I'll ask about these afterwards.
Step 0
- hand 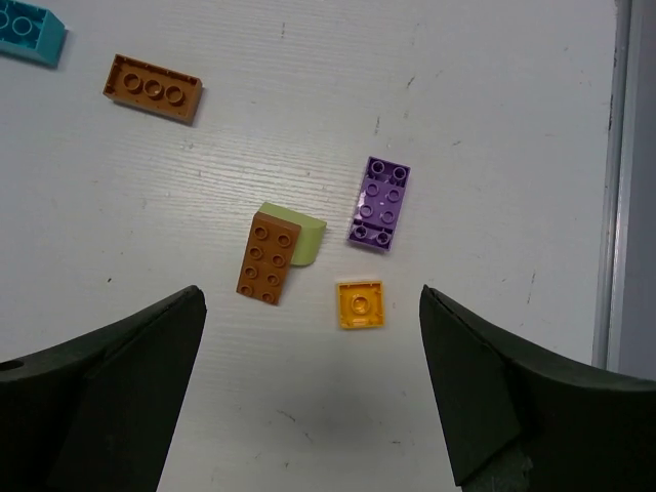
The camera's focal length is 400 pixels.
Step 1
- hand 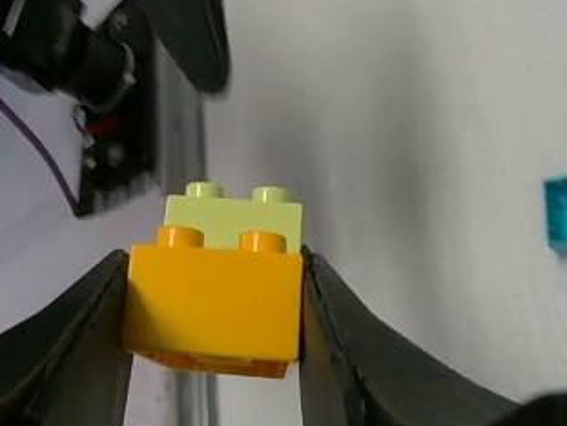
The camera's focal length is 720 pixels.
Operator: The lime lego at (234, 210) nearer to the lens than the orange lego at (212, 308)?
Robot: no
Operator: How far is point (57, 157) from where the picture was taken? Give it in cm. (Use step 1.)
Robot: about 68.8 centimetres
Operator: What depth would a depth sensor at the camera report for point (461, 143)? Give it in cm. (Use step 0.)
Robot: about 31.5 centimetres
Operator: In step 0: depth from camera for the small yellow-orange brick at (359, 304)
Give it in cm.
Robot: about 29.2 centimetres
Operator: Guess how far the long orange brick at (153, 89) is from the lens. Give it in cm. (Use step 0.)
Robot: about 29.6 centimetres
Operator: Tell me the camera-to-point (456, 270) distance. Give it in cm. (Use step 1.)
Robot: about 37.3 centimetres
